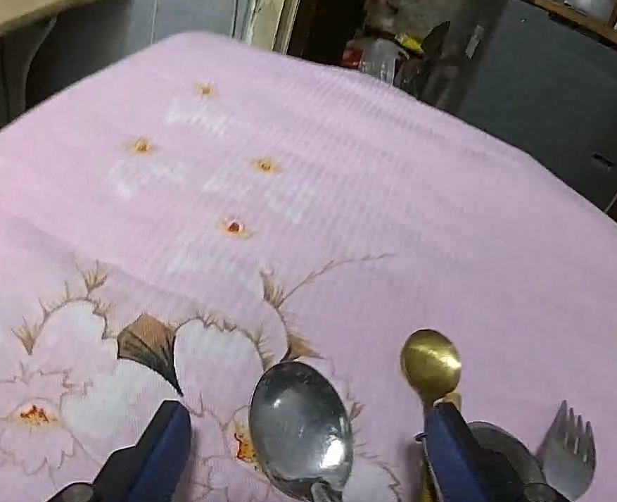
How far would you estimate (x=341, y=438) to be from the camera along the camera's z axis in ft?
0.431

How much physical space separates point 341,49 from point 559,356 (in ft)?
4.337

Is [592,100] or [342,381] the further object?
[592,100]

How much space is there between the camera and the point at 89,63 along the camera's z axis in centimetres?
64.9

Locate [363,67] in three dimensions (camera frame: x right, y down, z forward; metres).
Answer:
(0.186, -0.637, 1.394)

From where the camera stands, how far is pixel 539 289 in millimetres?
220

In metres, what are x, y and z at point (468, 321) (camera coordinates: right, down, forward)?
(0.074, 0.031, 0.188)

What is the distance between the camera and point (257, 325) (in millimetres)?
161

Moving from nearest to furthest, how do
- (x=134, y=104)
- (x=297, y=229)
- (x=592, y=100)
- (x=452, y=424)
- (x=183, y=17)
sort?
(x=452, y=424)
(x=297, y=229)
(x=134, y=104)
(x=183, y=17)
(x=592, y=100)

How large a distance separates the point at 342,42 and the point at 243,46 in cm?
111.5

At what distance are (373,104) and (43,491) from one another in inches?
11.41

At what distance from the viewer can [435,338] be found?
170mm

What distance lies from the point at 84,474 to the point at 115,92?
0.713ft

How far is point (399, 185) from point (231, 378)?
0.488 ft

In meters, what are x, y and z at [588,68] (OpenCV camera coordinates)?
(0.609, -0.420, 0.748)

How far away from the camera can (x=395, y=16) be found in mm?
1599

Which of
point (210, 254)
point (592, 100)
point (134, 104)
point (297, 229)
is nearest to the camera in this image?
point (210, 254)

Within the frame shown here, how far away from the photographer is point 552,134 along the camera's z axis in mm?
864

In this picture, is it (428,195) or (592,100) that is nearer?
(428,195)

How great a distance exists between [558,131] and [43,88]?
43.28 inches

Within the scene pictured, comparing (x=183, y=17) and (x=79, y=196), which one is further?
(x=183, y=17)

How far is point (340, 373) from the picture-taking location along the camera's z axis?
155 mm

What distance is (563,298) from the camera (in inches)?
8.72
